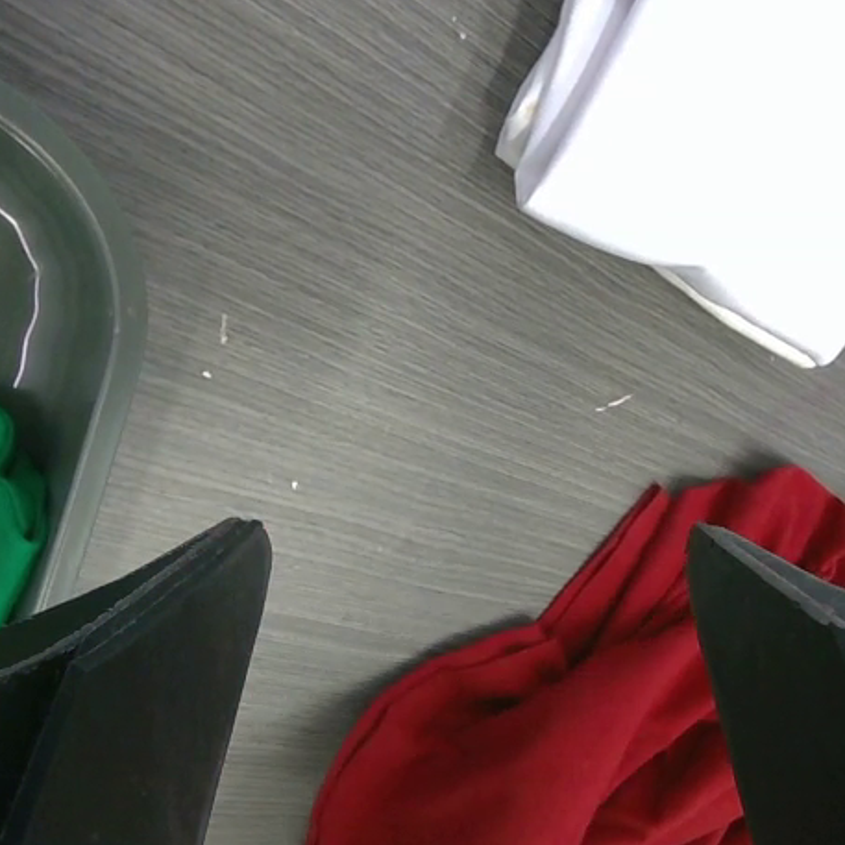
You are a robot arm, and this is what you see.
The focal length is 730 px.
The left/right gap between the gripper fingers and the red fabric seen at (x=550, y=751) measures 30mm right.
